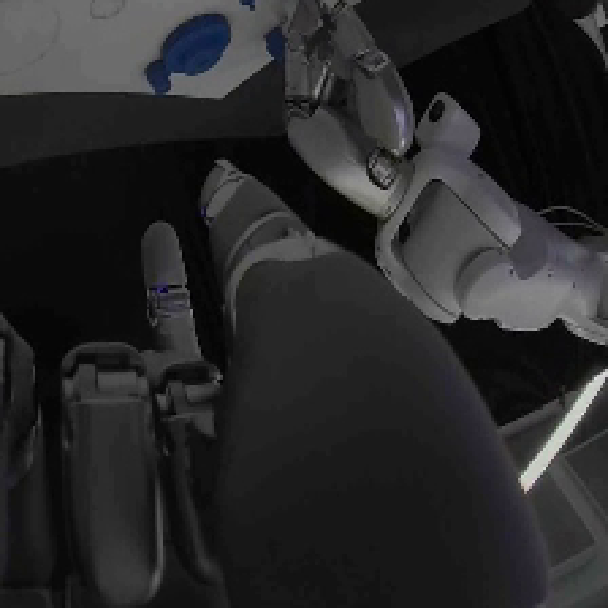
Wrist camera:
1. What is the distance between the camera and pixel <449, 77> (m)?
1.116 m
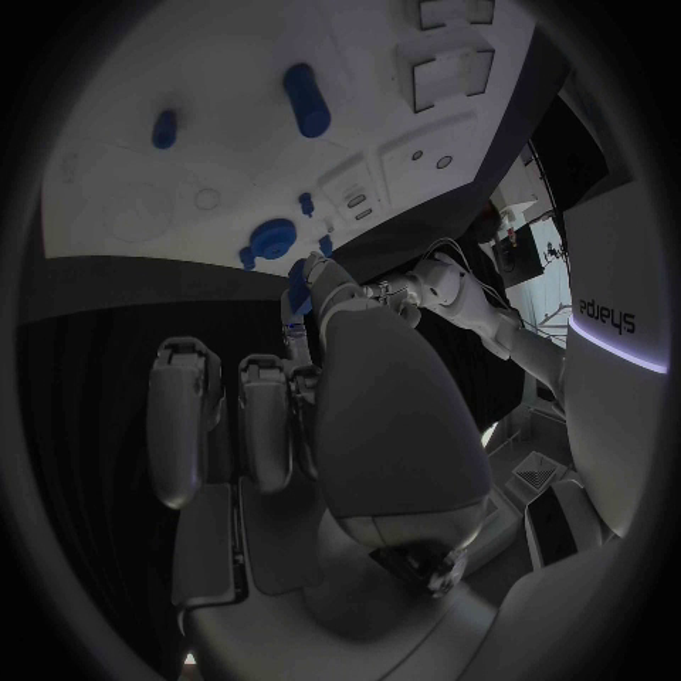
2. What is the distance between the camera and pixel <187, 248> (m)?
0.167 m
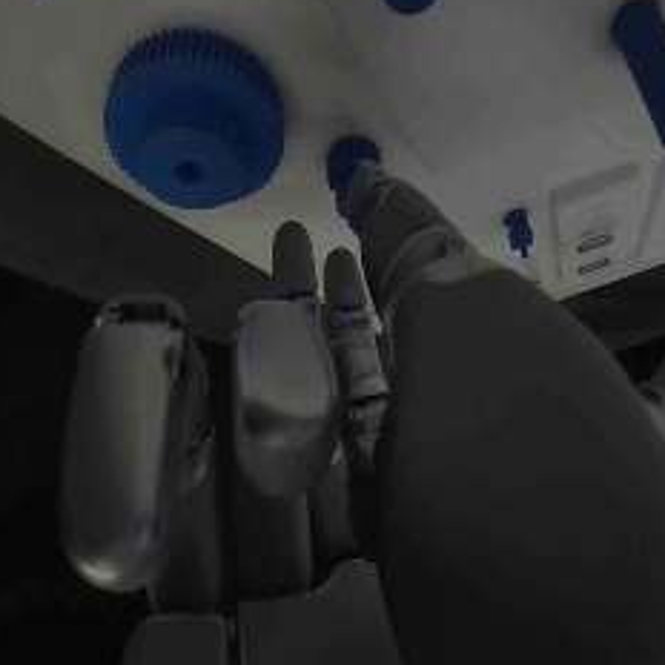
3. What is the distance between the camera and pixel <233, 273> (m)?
0.234 m
